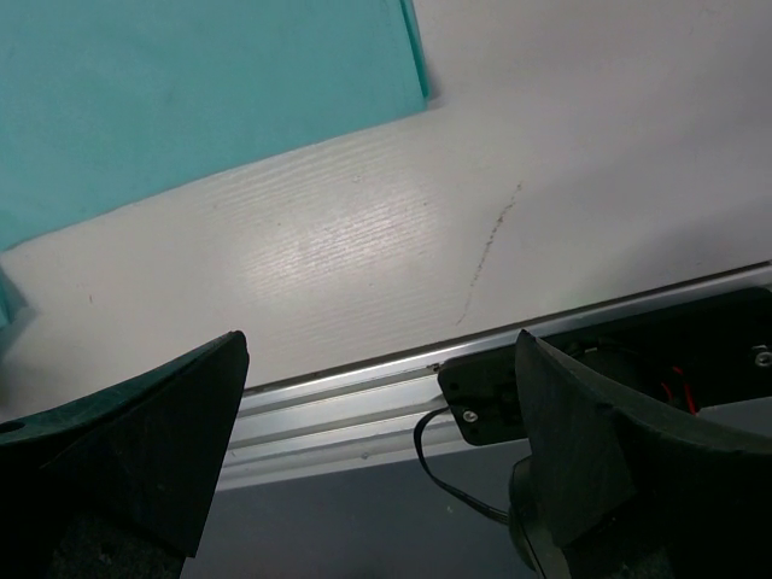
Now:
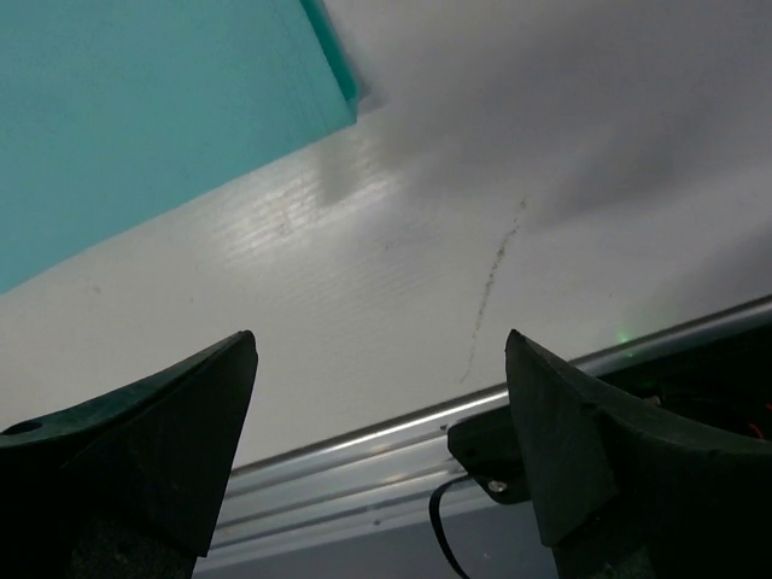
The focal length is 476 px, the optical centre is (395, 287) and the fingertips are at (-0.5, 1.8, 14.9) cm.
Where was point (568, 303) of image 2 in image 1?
[542, 268]
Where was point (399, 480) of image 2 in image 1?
[390, 415]
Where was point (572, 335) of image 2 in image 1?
[542, 297]
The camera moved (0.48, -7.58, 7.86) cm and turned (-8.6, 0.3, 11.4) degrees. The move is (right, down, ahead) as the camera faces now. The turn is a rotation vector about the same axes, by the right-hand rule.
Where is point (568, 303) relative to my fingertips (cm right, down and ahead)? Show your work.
Same point in image 1: (542, 268)
Lens distortion: small
Without the rotation = (542, 268) rotated by (8.6, -0.3, -11.4) degrees = (529, 167)
Disparity in y = 167 - 303 = -136 px
Pixels from centre = 167 - 287 = -120 px
Depth = (focal length * move down - pixels from centre * move ahead) / disparity = (476 * (-7.58) - (-120) * 7.86) / (-136) = (-3608.08 - (-943.2)) / (-136) = -2664.88 / (-136) = 19.6 cm
Right of the camera = (x - centre x) * depth / focal length = (568 - 395) * 19.6 / 476 = 7.1 cm
Down from the camera = (y - centre y) * depth / focal length = (303 - 287) * 19.6 / 476 = 0.7 cm
Offset = (right, down, depth) - fingertips = (7.1, 0.7, 19.6) - (-0.5, 1.8, 14.9) = (7.6, -1.1, 4.7) cm
Between the fingers? no
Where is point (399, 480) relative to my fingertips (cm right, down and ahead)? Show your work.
Same point in image 1: (390, 415)
Lens distortion: small
Without the rotation = (390, 415) rotated by (8.6, -0.3, -11.4) degrees = (405, 340)
Disparity in y = 340 - 480 = -140 px
Pixels from centre = 340 - 287 = 53 px
Depth = (focal length * move down - pixels from centre * move ahead) / disparity = (476 * (-7.58) - 53 * 7.86) / (-140) = (-3608.08 - 416.58) / (-140) = -4024.66 / (-140) = 28.7 cm
Right of the camera = (x - centre x) * depth / focal length = (399 - 395) * 28.7 / 476 = 0.2 cm
Down from the camera = (y - centre y) * depth / focal length = (480 - 287) * 28.7 / 476 = 11.6 cm
Offset = (right, down, depth) - fingertips = (0.2, 11.6, 28.7) - (-0.5, 1.8, 14.9) = (0.7, 9.8, 13.8) cm
Between the fingers? no
